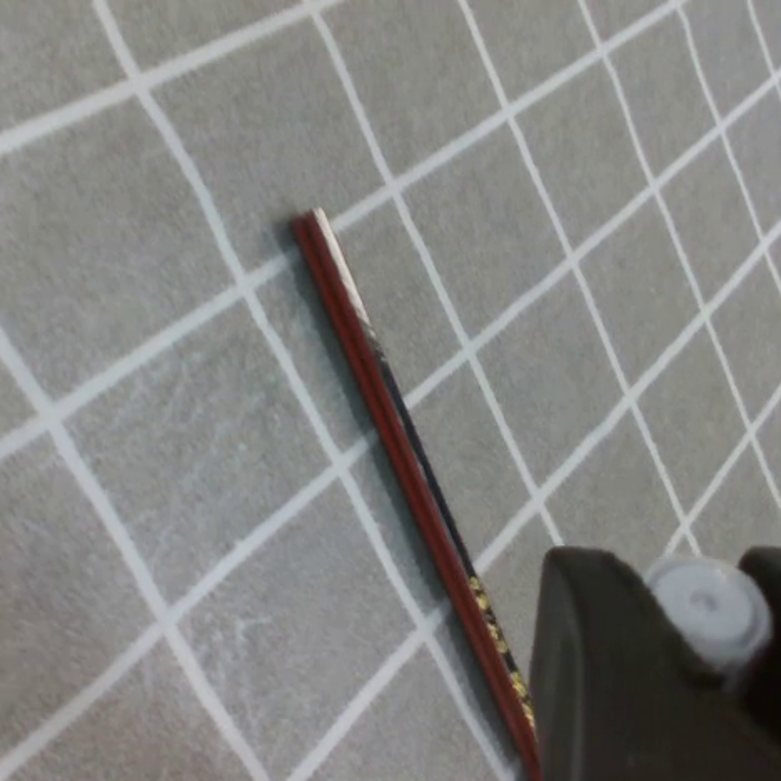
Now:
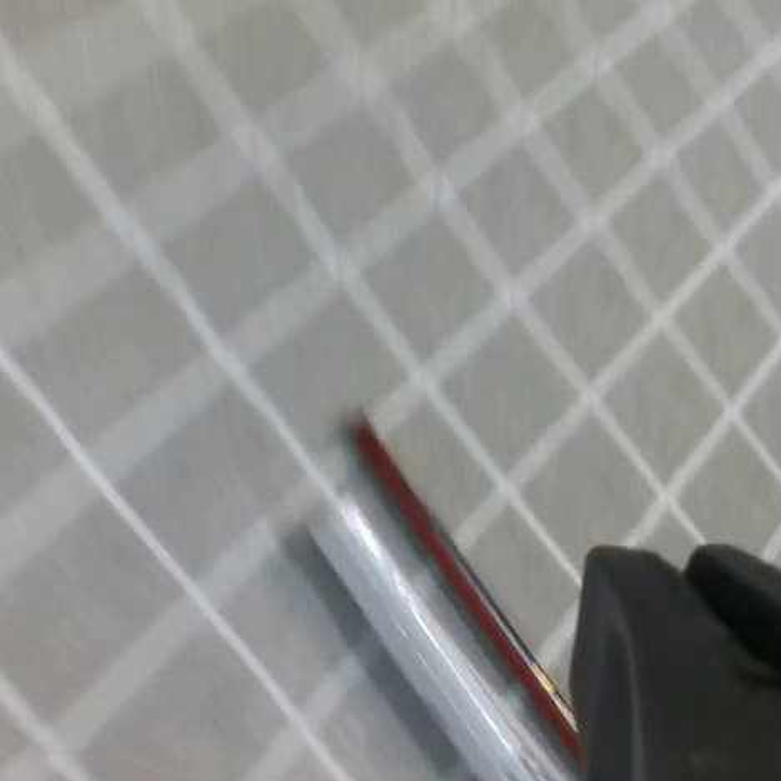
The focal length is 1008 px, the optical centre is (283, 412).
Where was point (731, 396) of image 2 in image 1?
[707, 284]
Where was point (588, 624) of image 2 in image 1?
on the gripper
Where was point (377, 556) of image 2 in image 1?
[307, 415]
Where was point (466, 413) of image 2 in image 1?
[437, 241]
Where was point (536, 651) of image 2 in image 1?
[475, 560]
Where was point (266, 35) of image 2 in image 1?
out of view
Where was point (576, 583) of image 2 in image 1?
[527, 482]
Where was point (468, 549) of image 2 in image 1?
[419, 423]
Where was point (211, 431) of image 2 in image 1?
[103, 190]
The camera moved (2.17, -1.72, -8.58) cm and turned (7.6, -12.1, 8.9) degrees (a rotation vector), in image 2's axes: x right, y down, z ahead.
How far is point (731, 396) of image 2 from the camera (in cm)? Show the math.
Match in image 1: (707, 284)
Lens distortion: small
Without the rotation = (707, 284) rotated by (-7.6, 12.1, -8.9) degrees = (959, 323)
Parallax in x = 959 − 731 = 228 px
Pixels from centre = 959 − 283 = 676 px
Depth = (focal length × move right − pixels from centre × move ahead) / parallax = (1008 × 2.17 − 676 × (-8.58)) / 228 = (2187.36 − (-5800.08)) / 228 = 7987.44 / 228 = 35.0 cm
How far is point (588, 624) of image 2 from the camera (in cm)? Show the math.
Match in image 1: it moves with the camera, so can't triangulate
Estimated depth ≈ 11.1 cm
